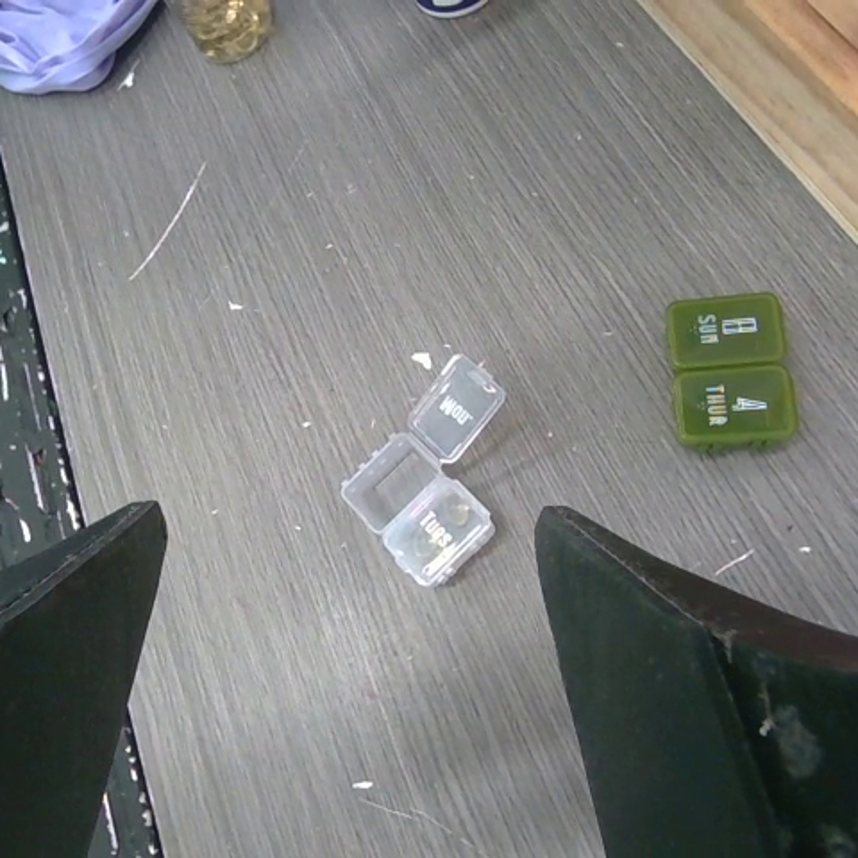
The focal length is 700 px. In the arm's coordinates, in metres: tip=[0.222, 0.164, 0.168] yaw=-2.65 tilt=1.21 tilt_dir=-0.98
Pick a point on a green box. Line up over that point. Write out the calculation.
Green box: at (737, 329)
Where the gripper would land: (448, 595)
Error right in the picture ≈ 0.118 m
Error up in the picture ≈ 0.092 m
Picture right, in the arm's axes = (cos(yaw), sin(yaw)) = (cos(-2.65), sin(-2.65)) = (-0.882, -0.472)
Picture up, in the arm's axes = (-sin(yaw), cos(yaw)) = (0.472, -0.882)
Move = error right × picture right + error up × picture up = 0.118 × (-0.882, -0.472) + 0.092 × (0.472, -0.882) = (-0.061, -0.137) m
New position = tip + move = (0.222, 0.164) + (-0.061, -0.137) = (0.161, 0.027) m
Length of the move = √((-0.061)² + (-0.137)²) = 0.150 m
Lined up already (within 0.02 m)? 0.150 ≥ 0.02, so no
